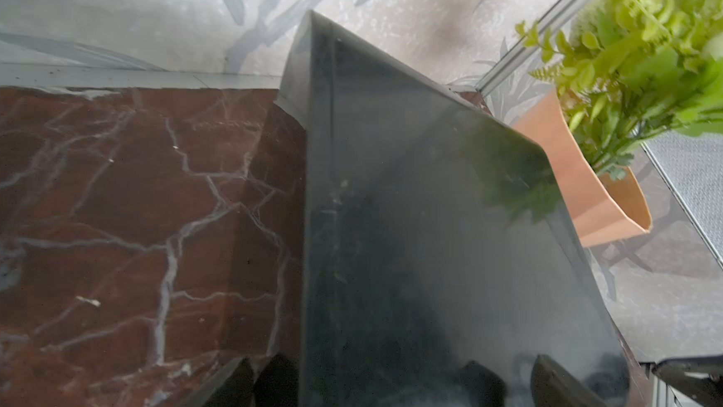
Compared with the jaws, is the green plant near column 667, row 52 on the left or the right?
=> right
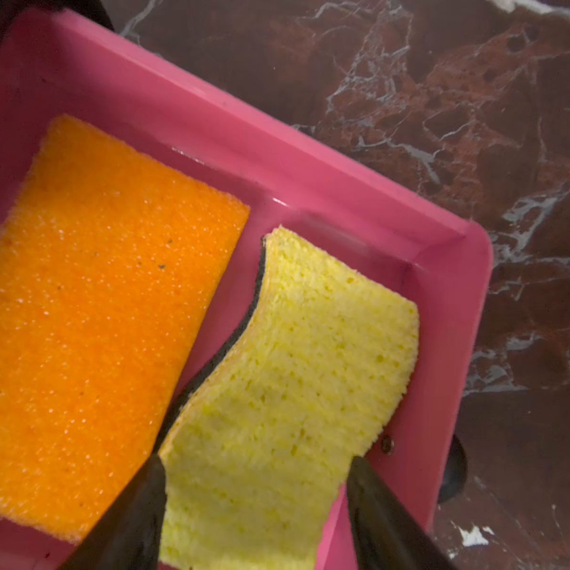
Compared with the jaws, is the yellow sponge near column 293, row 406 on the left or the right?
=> right
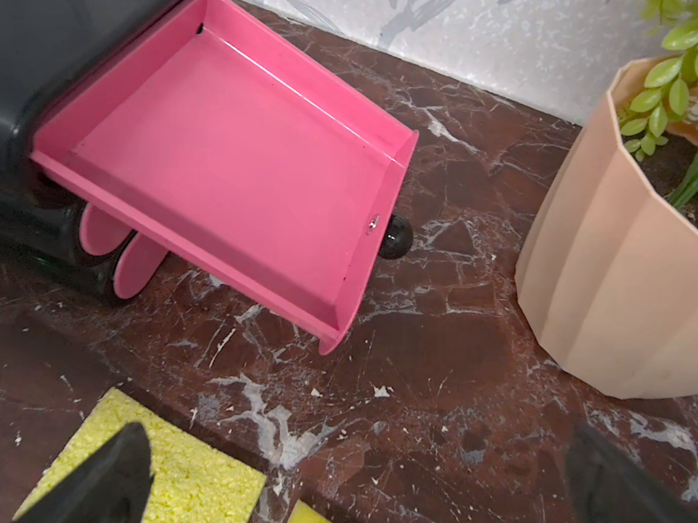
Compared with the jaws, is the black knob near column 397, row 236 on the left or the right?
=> right
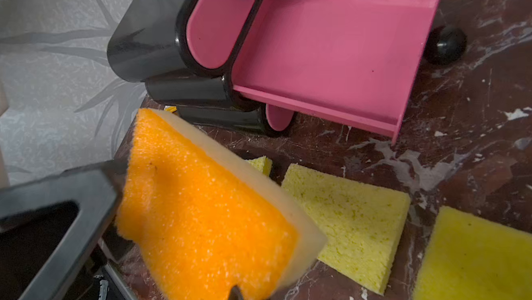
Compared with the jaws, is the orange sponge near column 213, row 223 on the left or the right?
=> left
